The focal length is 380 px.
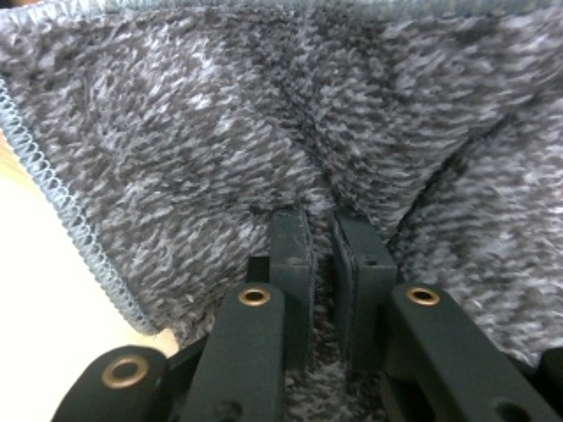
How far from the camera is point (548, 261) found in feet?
0.284

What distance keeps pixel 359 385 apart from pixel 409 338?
0.039 metres

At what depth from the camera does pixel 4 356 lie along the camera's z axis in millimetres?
153

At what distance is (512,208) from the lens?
0.284 ft

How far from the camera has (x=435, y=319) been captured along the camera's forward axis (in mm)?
65

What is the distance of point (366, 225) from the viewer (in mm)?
93

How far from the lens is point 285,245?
0.086 meters

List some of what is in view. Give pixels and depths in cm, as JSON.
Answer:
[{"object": "grey cloth", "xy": [263, 132], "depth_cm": 10.5}]

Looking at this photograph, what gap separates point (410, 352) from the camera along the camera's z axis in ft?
0.205

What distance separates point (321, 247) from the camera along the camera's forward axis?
0.103 m

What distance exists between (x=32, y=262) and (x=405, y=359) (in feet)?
0.547

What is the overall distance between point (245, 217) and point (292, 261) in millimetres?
36

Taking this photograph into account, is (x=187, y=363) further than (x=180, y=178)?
No

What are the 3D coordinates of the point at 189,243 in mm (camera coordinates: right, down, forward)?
(-26, 9, 108)

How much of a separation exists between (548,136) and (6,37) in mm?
131

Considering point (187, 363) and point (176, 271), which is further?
point (176, 271)

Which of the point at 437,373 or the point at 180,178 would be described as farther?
the point at 180,178

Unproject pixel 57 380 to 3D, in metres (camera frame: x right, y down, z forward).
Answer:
(-0.090, 0.068, 0.153)
